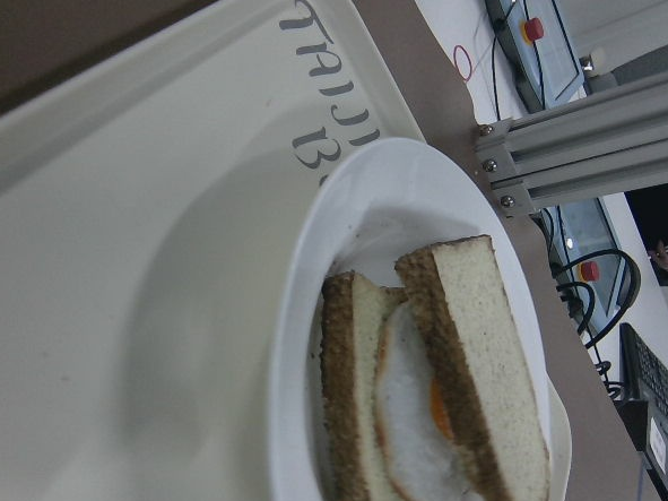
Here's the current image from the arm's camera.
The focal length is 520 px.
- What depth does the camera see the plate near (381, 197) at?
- ~23.8 centimeters
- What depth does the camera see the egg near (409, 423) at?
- ~20.5 centimeters
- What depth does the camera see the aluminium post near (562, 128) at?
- ~33.7 centimeters
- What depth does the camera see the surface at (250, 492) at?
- ~19.4 centimeters
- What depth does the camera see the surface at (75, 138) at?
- ~16.7 centimeters
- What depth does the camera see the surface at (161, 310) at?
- ~18.0 centimeters
